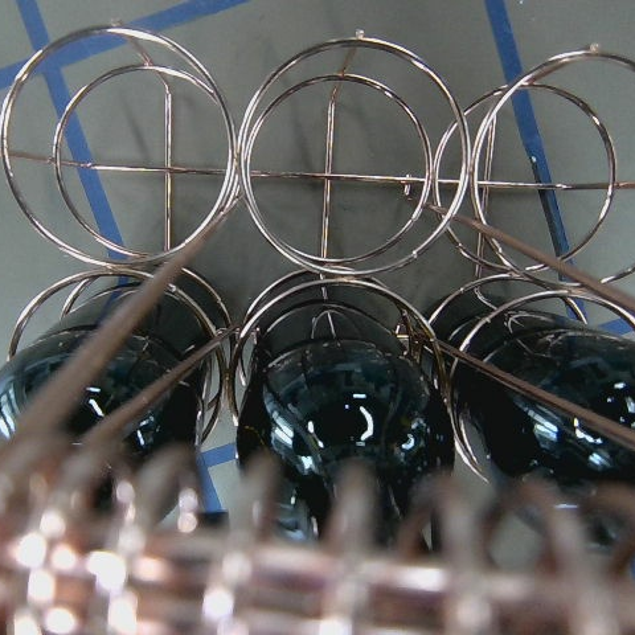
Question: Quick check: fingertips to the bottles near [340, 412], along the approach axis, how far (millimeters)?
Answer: 27mm

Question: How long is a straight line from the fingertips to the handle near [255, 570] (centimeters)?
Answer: 5.2cm

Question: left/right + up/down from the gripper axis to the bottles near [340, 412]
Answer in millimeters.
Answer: right: 5mm, then up: 27mm

